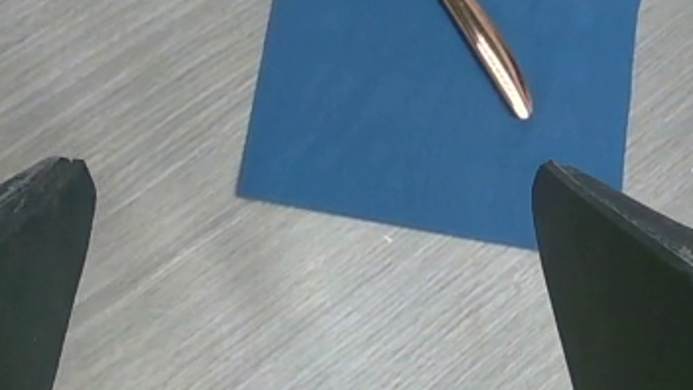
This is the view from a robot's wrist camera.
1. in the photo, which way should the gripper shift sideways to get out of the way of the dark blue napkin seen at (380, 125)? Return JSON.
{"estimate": "left"}
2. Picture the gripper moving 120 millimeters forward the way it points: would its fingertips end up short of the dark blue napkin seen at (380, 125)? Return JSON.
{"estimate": true}
